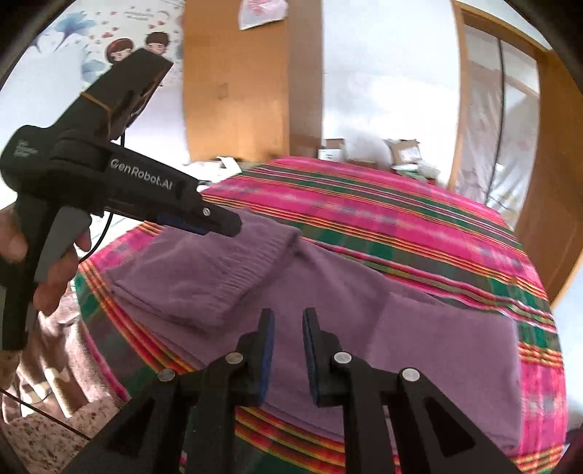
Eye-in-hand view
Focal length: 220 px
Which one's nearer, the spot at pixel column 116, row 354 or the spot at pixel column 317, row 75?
the spot at pixel column 116, row 354
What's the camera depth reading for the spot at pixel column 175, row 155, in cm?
about 133.9 centimetres
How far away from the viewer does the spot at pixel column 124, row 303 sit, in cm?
about 20.8 centimetres
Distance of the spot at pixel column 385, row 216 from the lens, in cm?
about 37.8 centimetres
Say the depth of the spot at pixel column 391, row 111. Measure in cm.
about 115.7 centimetres
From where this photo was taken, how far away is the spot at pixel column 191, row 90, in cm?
about 108.1 centimetres
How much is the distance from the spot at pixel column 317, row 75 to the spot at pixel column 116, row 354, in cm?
about 166.4 centimetres
